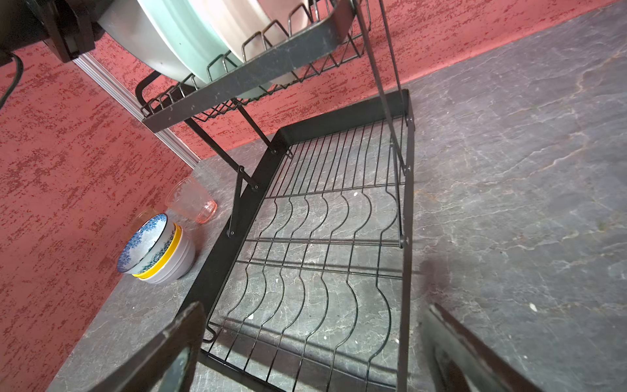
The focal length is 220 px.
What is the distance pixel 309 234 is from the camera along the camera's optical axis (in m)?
0.339

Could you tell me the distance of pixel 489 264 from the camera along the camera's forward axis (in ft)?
0.728

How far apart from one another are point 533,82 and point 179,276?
0.688 metres

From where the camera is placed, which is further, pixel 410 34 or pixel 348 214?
pixel 410 34

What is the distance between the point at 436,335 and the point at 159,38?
275 mm

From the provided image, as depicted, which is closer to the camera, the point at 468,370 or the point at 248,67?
the point at 468,370

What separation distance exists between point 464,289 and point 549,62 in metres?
0.370

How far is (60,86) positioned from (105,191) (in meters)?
0.282

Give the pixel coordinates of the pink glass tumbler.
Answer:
(190, 200)

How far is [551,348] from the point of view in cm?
17.3

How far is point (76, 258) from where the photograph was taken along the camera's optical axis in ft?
1.873

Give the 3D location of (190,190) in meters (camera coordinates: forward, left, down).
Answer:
(0.516, 0.280, 0.001)

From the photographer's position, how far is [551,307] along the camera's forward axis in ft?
0.608

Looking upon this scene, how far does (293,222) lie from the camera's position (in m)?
0.370

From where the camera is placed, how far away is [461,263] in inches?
9.24

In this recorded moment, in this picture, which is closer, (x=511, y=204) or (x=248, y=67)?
(x=248, y=67)

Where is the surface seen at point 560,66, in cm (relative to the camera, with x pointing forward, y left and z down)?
(32.7, -37.1, -17.2)

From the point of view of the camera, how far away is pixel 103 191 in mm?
636
